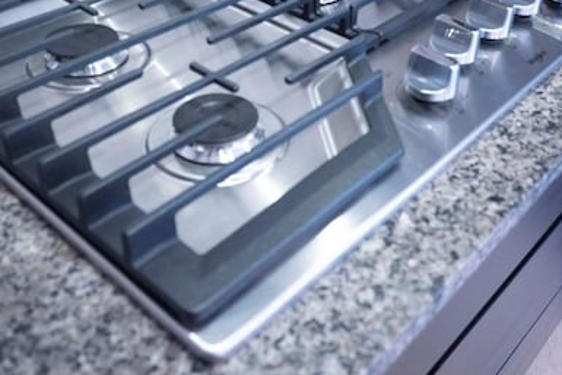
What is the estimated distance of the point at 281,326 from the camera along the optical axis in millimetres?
408

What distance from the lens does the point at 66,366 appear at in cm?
39

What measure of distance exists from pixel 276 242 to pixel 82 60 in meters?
0.25

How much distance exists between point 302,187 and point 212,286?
11 cm

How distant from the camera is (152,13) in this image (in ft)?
2.42

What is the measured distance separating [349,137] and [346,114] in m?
0.03

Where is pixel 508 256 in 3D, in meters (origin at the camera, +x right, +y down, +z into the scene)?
(0.23, 0.07, 0.64)

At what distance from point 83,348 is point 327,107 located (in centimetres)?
24

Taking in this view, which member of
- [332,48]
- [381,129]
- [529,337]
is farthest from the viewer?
[529,337]

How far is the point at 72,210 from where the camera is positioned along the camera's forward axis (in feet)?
1.49

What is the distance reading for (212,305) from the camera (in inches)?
15.6

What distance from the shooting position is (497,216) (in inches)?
18.9

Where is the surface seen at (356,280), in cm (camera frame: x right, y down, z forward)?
(5, 6, 43)

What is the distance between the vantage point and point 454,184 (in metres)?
0.50

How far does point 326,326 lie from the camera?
0.41 metres

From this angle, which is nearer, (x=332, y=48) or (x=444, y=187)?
(x=444, y=187)

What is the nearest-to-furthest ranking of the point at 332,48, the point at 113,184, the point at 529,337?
the point at 113,184 → the point at 332,48 → the point at 529,337

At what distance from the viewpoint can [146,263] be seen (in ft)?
1.38

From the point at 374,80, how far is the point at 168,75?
219mm

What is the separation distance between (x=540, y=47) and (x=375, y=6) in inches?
7.5

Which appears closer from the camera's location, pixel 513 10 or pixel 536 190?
pixel 536 190

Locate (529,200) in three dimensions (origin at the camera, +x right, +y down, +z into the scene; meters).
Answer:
(0.20, 0.01, 0.50)
